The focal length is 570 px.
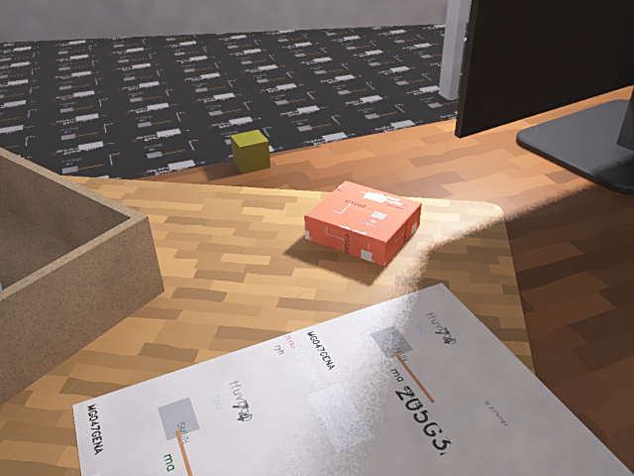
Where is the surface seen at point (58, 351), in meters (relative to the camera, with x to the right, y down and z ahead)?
(-0.186, 0.082, 0.413)

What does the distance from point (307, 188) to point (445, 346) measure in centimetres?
26.0

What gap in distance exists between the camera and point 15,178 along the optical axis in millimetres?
536

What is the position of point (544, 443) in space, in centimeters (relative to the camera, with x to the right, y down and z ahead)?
(14.1, 12.7, 35.5)

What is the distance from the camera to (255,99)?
2.791 metres

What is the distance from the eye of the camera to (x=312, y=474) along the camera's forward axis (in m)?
0.341

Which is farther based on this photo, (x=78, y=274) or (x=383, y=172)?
(x=383, y=172)

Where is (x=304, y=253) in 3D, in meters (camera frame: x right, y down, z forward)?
(-0.011, 0.014, 0.522)

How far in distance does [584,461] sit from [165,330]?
0.302 m

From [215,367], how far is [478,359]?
190 millimetres

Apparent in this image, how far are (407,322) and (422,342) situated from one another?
2.3 centimetres

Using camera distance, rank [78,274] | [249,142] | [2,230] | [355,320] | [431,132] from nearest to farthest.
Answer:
[78,274] → [355,320] → [2,230] → [249,142] → [431,132]

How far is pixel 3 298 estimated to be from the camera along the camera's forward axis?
14.30 inches

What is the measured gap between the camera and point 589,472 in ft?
1.110

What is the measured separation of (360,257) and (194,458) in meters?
0.230

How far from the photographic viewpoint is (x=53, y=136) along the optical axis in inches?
98.06

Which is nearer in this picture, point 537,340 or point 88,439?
point 88,439

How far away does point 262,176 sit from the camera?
0.647 metres

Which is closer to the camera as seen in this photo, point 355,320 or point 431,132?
point 355,320

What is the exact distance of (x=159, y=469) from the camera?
34.6 centimetres

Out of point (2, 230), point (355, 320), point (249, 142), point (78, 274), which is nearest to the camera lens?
point (78, 274)

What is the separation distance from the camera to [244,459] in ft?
1.149

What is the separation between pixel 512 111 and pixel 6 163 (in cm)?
47.9
